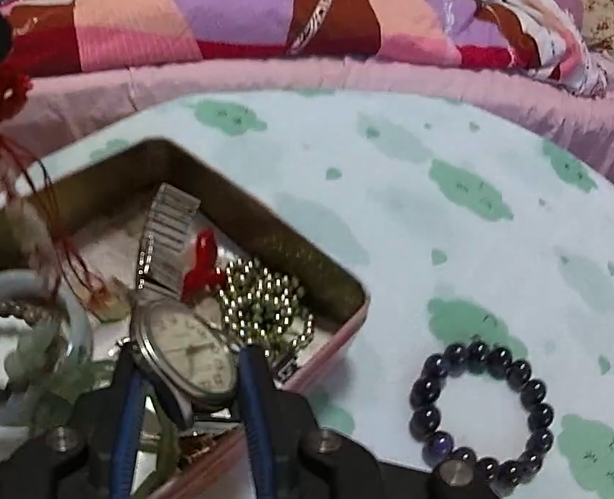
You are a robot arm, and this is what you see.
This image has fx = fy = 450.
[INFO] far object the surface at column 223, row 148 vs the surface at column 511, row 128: The surface at column 511, row 128.
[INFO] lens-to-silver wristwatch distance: 11 cm.
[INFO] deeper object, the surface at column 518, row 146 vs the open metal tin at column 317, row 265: The surface at column 518, row 146.
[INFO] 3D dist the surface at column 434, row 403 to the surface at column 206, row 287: 13 cm.
